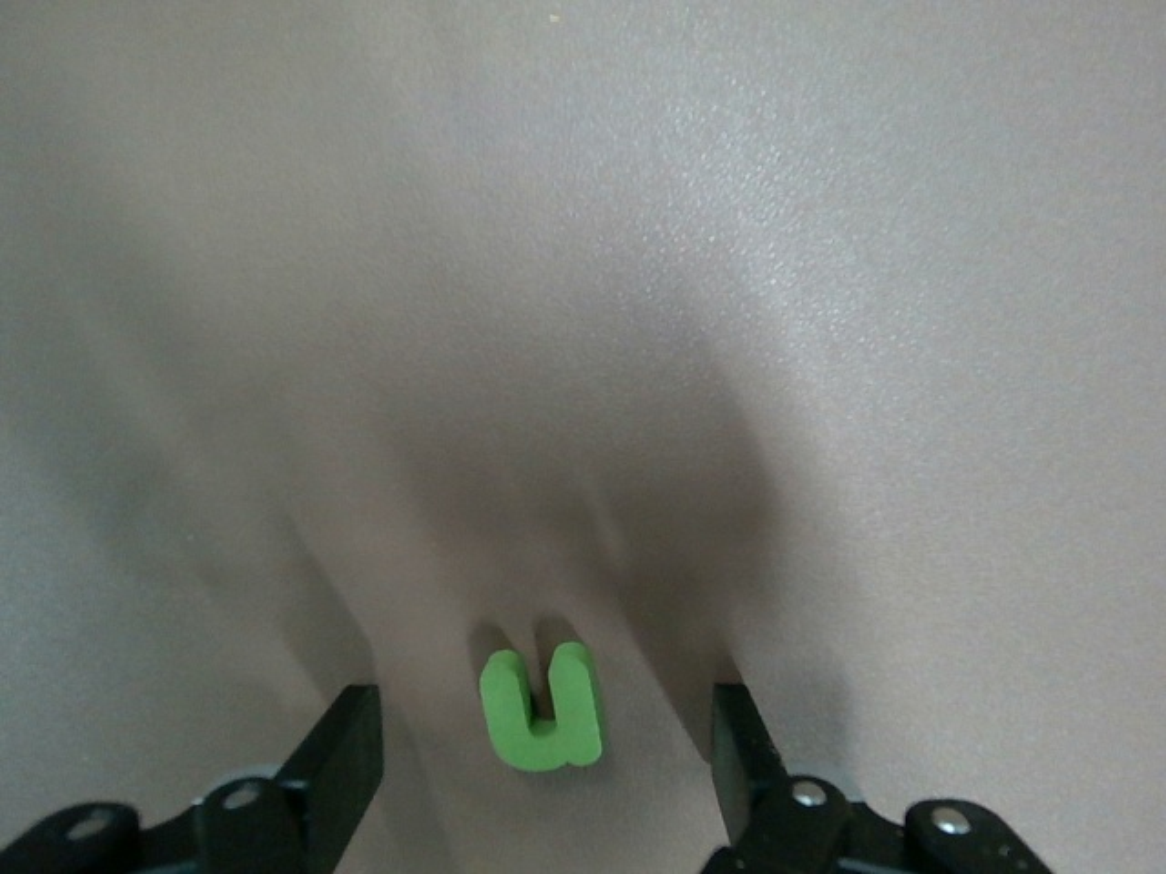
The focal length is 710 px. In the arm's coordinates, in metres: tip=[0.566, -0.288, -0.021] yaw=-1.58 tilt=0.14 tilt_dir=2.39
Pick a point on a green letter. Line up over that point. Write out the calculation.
Green letter: at (540, 743)
Where the gripper would land: (544, 711)
Error right in the image ~ 0.001 m
Error up in the image ~ 0.001 m
Image right, in the arm's axes = (cos(yaw), sin(yaw)) = (cos(-1.58), sin(-1.58)) = (-0.009, -1.000)
Image up, in the arm's axes = (-sin(yaw), cos(yaw)) = (1.000, -0.009)
Move = error right * image right + error up * image up = 0.001 * (-0.009, -1.000) + 0.001 * (1.000, -0.009) = (0.001, -0.001) m
Target = tip + move = (0.566, -0.288) + (0.001, -0.001) = (0.567, -0.289) m
Length of the move = sqrt(0.001**2 + (-0.001)**2) = 0.001 m
Already lined up (within 0.02 m)? 0.001 < 0.02, so yes
